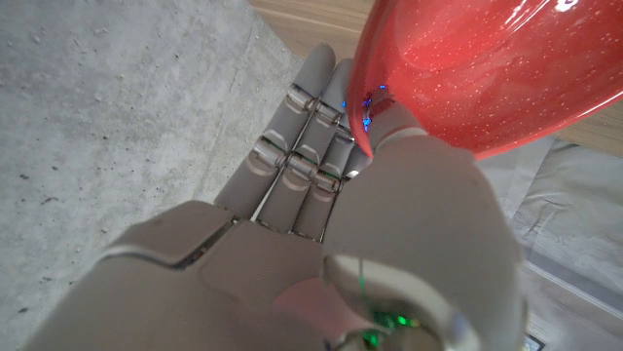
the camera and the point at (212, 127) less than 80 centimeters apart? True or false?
true
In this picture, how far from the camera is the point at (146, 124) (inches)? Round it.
14 inches, roughly.
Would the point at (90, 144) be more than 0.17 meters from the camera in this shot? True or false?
true
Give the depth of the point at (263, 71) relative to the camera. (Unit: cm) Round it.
Maybe 52 centimeters.
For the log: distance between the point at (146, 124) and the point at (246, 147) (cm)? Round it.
Somewhere around 24 centimeters.
